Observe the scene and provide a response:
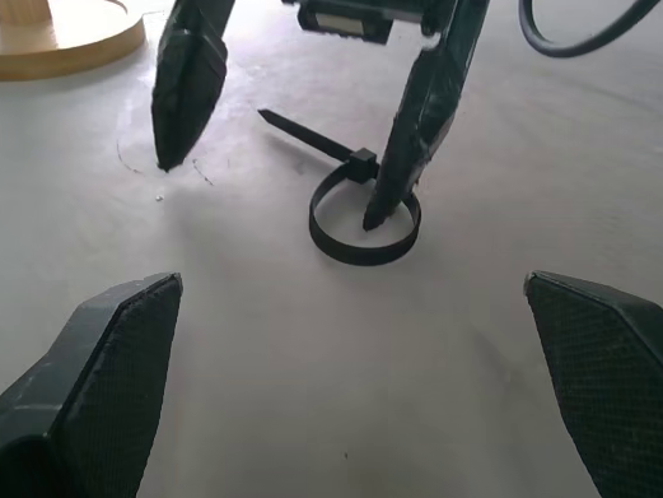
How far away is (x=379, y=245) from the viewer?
0.17 m

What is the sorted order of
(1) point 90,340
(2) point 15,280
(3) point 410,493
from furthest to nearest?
(2) point 15,280 > (3) point 410,493 > (1) point 90,340

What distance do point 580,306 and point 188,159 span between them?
0.516 ft

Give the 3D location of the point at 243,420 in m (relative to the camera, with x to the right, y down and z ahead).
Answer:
(-0.019, 0.038, 0.109)

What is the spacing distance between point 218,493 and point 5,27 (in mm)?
289

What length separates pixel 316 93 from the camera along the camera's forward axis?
0.836ft

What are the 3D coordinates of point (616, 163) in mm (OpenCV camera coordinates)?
(124, -37, 224)

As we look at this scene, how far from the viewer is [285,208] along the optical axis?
0.18 m

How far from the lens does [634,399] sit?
0.07m

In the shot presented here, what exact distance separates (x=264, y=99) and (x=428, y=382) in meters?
0.17

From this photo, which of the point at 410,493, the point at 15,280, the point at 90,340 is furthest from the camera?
the point at 15,280

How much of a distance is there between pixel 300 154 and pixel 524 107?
128 millimetres

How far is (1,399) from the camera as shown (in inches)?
2.29

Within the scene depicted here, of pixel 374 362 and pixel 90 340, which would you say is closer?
pixel 90 340

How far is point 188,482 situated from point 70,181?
13.0 centimetres

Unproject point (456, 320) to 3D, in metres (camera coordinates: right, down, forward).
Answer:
(0.035, 0.020, 0.142)

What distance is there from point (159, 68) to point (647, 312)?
158 mm

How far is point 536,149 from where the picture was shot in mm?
228

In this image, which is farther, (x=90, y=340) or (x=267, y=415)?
(x=267, y=415)

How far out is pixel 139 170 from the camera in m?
0.19

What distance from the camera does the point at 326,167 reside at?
0.20 m

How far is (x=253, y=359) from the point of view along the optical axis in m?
0.12

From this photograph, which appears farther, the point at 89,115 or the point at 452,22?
the point at 89,115
